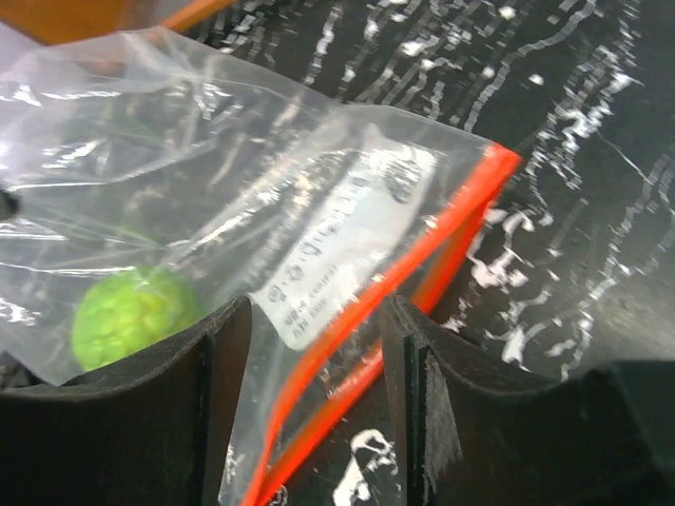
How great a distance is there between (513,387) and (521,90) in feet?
0.638

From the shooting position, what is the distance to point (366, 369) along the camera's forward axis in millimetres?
223

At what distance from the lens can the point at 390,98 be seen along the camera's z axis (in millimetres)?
258

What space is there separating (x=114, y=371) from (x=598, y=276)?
18.3 cm

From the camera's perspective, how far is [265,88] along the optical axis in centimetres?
32.2

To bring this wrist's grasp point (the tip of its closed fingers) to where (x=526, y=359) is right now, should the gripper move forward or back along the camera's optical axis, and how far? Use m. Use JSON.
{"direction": "forward", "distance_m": 0.035}

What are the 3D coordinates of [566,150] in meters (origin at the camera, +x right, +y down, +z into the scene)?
(0.108, -0.050, 0.195)

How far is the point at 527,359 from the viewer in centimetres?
18.4

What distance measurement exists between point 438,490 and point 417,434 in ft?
0.056

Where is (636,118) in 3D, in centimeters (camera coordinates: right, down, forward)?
(13.2, -6.1, 18.1)

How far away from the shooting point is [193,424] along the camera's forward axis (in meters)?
0.088

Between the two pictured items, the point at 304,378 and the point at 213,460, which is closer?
the point at 213,460

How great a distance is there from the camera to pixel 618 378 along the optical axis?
0.118ft

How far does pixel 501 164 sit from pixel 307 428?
170 millimetres

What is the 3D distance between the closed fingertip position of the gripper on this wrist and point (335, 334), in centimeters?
3.7

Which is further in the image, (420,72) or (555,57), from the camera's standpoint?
(420,72)

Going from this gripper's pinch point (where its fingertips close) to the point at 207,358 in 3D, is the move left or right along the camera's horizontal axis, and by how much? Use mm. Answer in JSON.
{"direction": "left", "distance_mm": 23}

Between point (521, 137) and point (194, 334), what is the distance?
7.23 inches

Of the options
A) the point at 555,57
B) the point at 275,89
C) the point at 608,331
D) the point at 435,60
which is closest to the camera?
the point at 608,331

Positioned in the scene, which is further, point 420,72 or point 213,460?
point 420,72

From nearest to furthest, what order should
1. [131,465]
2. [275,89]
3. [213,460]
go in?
[131,465]
[213,460]
[275,89]

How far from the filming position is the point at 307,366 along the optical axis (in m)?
0.187

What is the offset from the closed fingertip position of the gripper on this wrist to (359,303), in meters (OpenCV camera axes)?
(0.017, 0.003, 0.031)

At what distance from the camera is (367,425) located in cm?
21.9

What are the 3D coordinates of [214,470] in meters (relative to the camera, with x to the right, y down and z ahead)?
(-0.031, 0.054, 0.104)

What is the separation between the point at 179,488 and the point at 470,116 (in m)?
0.216

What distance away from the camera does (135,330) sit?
0.760 feet
